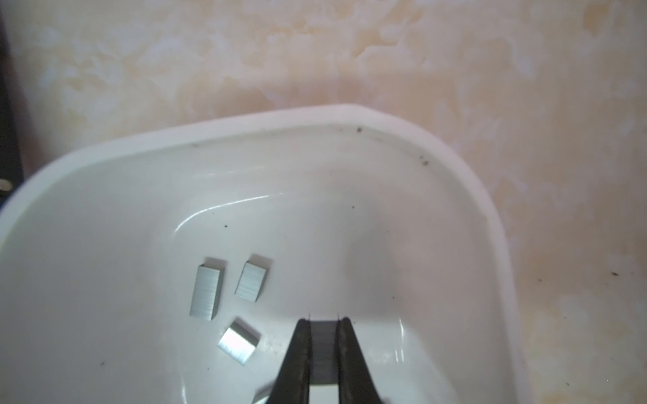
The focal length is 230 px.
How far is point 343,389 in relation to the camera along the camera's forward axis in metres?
0.063

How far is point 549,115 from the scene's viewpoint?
0.137 meters

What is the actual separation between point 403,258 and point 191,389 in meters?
0.141

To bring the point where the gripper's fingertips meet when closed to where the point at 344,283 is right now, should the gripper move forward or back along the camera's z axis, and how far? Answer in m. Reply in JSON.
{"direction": "forward", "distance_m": 0.036}

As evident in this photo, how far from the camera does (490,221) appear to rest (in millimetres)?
69

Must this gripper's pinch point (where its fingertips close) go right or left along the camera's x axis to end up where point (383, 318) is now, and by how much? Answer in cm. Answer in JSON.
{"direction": "right", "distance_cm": 3.6}

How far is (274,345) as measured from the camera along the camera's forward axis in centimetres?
13.1

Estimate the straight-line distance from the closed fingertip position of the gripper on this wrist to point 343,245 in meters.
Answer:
0.047

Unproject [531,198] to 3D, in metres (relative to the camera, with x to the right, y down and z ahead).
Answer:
(0.126, -0.002, 0.136)

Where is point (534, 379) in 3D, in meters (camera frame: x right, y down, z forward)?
(0.126, 0.099, 0.134)

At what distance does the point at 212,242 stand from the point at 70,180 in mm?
70

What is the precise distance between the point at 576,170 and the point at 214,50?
8.97 inches

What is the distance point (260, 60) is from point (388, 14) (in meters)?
0.082

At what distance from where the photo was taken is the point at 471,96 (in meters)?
0.136

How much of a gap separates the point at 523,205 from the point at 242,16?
0.199 meters

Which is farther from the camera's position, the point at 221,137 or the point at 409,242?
the point at 409,242

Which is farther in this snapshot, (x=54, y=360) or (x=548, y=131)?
(x=548, y=131)

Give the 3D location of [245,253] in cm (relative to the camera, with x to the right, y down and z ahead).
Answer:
(-4.5, 2.8, 13.2)

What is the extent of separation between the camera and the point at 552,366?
0.135m

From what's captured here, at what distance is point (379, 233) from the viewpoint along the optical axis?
130mm

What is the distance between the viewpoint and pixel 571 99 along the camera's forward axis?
138 mm

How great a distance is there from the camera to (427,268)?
0.129 m

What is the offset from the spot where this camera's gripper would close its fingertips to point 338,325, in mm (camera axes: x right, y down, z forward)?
(8, -6, -6)

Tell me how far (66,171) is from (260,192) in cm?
7.7

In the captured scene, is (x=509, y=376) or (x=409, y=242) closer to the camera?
(x=509, y=376)
